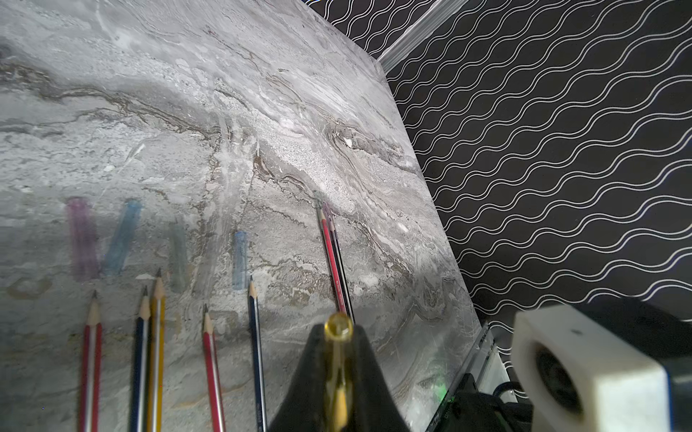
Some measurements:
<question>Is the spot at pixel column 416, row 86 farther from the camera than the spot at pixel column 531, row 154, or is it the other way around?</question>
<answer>The spot at pixel column 416, row 86.</answer>
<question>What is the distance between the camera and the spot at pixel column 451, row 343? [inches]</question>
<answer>16.6in.</answer>
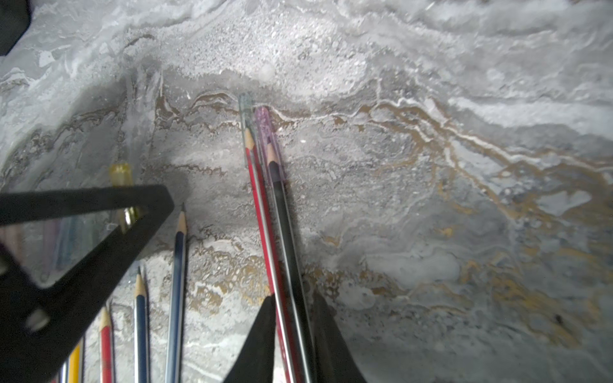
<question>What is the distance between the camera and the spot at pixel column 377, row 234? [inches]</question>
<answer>4.2in.</answer>
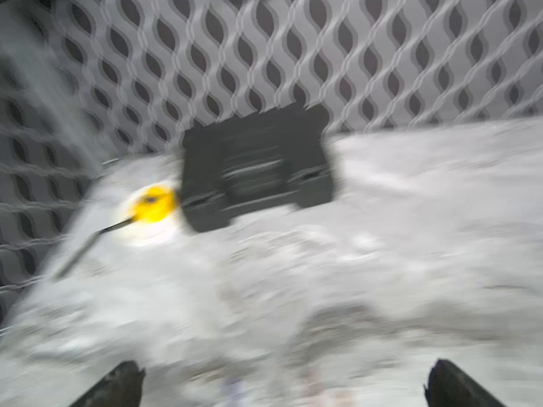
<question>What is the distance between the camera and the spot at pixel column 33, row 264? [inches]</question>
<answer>19.5in.</answer>
